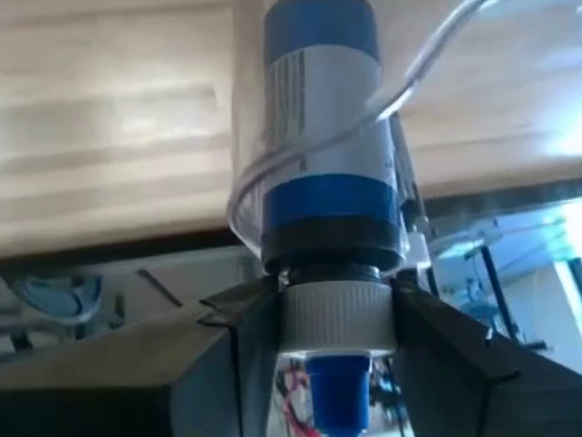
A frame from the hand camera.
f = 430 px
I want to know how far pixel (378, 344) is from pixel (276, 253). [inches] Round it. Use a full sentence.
A string stretched from pixel (378, 344) to pixel (276, 253) would measure 1 inch.
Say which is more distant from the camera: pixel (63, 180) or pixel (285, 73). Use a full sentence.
Of the pair pixel (63, 180) and pixel (285, 73), the one farther out is pixel (63, 180).
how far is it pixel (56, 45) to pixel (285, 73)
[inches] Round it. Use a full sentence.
Pixel (56, 45) and pixel (285, 73) are 5 inches apart.
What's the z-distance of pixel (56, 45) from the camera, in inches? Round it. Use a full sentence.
Along the camera's viewing axis, pixel (56, 45) is 7 inches out.
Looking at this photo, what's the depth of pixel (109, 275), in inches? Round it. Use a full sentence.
From the lens, pixel (109, 275) is about 15 inches away.
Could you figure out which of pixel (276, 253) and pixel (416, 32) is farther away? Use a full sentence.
Seen from the camera, of pixel (276, 253) and pixel (416, 32) the further one is pixel (416, 32).
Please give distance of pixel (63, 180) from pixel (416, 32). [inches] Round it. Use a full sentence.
Taking depth into account, pixel (63, 180) and pixel (416, 32) are 9 inches apart.
